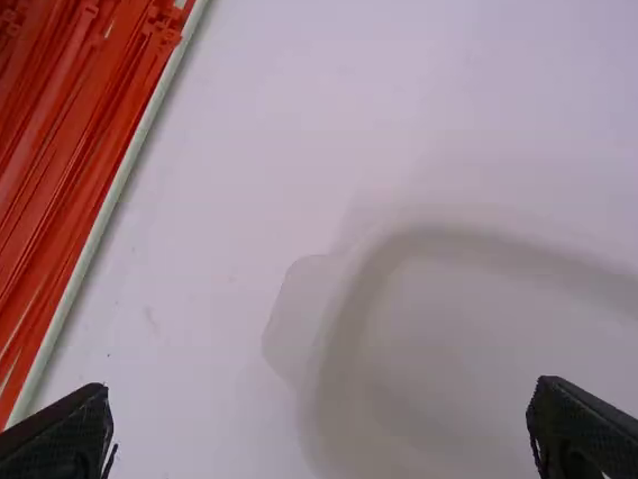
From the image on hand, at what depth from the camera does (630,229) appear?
22.7 centimetres

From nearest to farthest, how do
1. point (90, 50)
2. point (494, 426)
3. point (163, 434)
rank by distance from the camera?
point (494, 426) → point (163, 434) → point (90, 50)

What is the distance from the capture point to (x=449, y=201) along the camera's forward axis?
9.60 inches

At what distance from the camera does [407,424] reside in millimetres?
224

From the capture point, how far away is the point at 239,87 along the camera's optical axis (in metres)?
0.277

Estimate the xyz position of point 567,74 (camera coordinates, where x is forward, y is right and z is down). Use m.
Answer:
(0.248, 0.141, -0.093)

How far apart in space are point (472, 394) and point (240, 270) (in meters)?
0.141

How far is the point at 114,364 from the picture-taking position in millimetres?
255

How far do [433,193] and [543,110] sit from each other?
0.255 feet

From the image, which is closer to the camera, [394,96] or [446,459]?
[446,459]

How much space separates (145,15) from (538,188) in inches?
10.46

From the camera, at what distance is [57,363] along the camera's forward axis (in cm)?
26.0

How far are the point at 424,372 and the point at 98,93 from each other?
26.1 centimetres

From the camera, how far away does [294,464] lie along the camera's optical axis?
0.230m

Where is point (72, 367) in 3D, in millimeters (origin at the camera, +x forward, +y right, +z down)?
(259, -146, 76)

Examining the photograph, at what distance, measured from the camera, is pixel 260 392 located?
240 mm

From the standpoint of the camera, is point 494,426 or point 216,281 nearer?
point 494,426

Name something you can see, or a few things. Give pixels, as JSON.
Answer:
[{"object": "ties", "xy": [27, 137]}]
